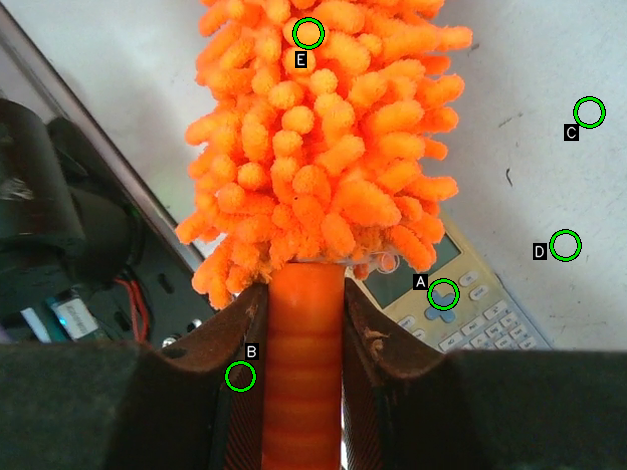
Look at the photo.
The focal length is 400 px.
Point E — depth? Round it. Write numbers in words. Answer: Eleven centimetres.
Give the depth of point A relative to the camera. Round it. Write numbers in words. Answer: Twenty-four centimetres.
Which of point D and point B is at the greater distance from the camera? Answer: Point D.
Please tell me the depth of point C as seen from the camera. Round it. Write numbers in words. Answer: Twenty-six centimetres.
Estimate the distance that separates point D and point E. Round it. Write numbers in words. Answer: Twenty-two centimetres.
